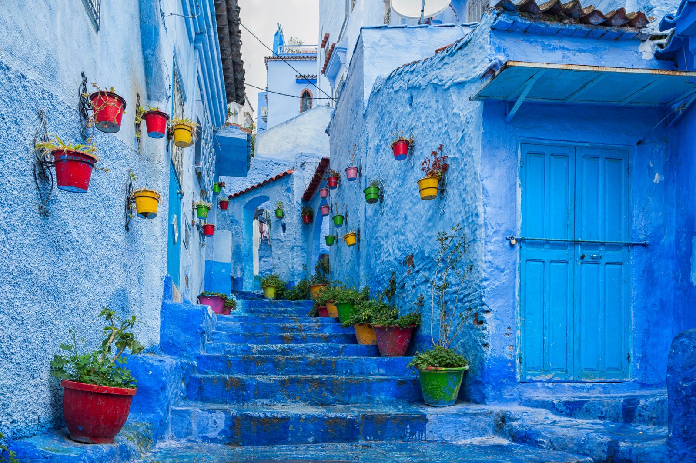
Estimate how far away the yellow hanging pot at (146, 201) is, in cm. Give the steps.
Edge pixels: (146, 188), (146, 218)
True size ≈ 24.9 cm
Size in pixels = 218 - 188 = 30 px
Focal length ≈ 600 px
Distance from the camera = focal length * true size / size in pixels = 600 * 24.9 / 30 = 498.0 cm
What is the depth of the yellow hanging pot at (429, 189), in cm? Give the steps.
Edge pixels: (428, 176), (428, 200)
True size ≈ 27.4 cm
Size in pixels = 200 - 176 = 24 px
Distance from the camera = focal length * true size / size in pixels = 600 * 27.4 / 24 = 685.0 cm
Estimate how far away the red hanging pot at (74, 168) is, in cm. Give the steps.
Edge pixels: (54, 160), (97, 160)
True size ≈ 23.7 cm
Size in pixels = 97 - 54 = 43 px
Distance from the camera = focal length * true size / size in pixels = 600 * 23.7 / 43 = 330.7 cm
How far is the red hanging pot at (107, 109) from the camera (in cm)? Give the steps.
Edge pixels: (107, 90), (107, 133)
True size ≈ 27.9 cm
Size in pixels = 133 - 90 = 43 px
Distance from the camera = focal length * true size / size in pixels = 600 * 27.9 / 43 = 389.3 cm
